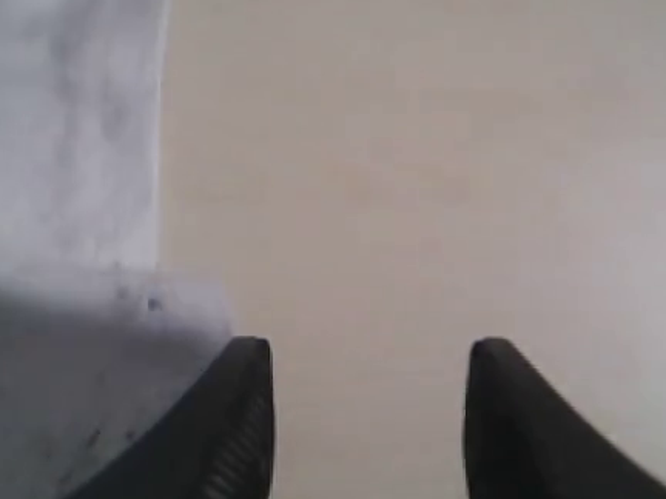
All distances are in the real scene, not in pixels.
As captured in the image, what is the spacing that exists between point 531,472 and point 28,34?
5.90 inches

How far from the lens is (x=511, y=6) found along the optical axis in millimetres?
206

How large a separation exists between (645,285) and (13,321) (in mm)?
160

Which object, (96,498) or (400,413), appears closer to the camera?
(96,498)

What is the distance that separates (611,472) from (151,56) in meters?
0.143

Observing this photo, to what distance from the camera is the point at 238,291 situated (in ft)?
0.605

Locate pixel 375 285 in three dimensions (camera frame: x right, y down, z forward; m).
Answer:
(0.011, 0.009, 0.192)

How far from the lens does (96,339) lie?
17.6 cm

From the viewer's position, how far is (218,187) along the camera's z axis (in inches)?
7.27

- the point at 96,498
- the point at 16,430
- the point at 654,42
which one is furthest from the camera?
the point at 654,42

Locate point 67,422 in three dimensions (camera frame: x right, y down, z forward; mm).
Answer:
(-58, 37, 174)

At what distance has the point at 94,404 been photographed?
17.5 cm

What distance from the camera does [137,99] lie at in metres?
0.181

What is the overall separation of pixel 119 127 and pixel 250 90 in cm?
3.2

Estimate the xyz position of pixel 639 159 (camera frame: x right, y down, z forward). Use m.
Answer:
(0.087, -0.026, 0.212)

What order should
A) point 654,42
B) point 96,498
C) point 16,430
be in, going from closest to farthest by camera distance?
1. point 96,498
2. point 16,430
3. point 654,42

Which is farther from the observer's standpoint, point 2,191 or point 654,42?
point 654,42

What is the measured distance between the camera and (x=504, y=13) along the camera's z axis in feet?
0.675

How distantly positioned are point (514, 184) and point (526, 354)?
0.148ft

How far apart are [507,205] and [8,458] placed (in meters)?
0.132

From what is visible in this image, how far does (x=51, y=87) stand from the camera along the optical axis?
0.177 m

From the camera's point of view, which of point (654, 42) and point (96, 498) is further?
point (654, 42)

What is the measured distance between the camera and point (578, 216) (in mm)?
206
